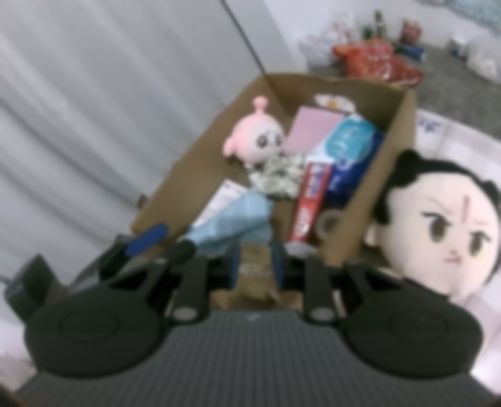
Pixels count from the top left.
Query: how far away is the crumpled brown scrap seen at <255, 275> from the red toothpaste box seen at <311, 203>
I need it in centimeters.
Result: approximately 12.4 centimeters
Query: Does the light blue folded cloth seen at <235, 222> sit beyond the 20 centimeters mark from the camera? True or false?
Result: true
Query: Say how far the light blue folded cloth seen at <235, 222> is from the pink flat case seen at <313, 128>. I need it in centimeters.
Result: approximately 20.3 centimeters
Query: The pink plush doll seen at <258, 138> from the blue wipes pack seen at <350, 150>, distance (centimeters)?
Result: approximately 14.9 centimeters
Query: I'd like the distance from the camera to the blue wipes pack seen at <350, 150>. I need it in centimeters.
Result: approximately 30.5 centimeters
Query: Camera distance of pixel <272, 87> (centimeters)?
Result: approximately 43.1 centimeters
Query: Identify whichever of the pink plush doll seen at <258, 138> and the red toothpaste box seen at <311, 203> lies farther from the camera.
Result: the pink plush doll
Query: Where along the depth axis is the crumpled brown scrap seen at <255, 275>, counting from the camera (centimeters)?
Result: approximately 30.0 centimeters
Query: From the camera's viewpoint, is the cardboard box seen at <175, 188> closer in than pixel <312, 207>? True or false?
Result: false
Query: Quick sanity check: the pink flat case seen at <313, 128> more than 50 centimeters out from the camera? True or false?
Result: false
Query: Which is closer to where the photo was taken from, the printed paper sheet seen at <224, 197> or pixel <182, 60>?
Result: the printed paper sheet seen at <224, 197>
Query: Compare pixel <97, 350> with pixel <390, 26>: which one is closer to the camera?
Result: pixel <97, 350>
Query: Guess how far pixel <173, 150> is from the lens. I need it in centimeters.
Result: approximately 123.9 centimeters
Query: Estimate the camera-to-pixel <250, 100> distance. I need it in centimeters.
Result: approximately 41.8 centimeters
